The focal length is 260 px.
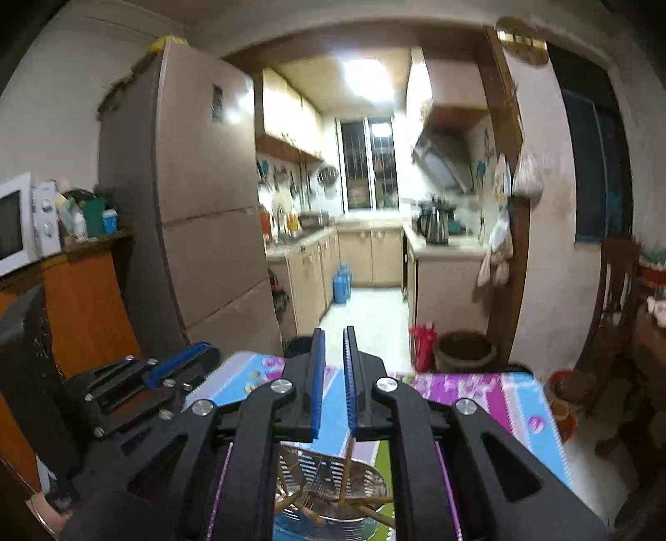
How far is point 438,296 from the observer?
1481 millimetres

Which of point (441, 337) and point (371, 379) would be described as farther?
point (441, 337)

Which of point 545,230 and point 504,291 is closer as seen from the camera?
point 545,230

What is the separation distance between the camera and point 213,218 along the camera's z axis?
0.855 meters

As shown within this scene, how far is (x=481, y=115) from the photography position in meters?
1.206

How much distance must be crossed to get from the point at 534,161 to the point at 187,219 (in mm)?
1492

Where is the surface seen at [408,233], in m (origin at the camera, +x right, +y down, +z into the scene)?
(0.637, -0.364, 2.104)

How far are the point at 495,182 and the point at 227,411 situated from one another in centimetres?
149.7

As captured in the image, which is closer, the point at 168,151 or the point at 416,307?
the point at 168,151

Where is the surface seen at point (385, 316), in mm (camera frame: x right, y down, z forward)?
(489, 396, 2411)

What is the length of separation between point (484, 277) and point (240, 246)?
1264 millimetres

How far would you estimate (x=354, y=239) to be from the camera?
2.977m

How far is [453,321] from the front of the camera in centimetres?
151.3

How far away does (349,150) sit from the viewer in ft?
10.407

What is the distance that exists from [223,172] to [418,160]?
2.611 metres

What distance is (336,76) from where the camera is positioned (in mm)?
1886

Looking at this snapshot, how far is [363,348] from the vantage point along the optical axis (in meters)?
1.919

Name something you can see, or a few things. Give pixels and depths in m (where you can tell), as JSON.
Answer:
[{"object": "slotted metal utensil holder", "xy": [333, 479]}, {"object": "red thermos", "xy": [423, 346], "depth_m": 1.480}, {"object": "dark pot", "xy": [466, 350], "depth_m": 1.398}, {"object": "tall fridge", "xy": [200, 208], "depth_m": 0.788}]
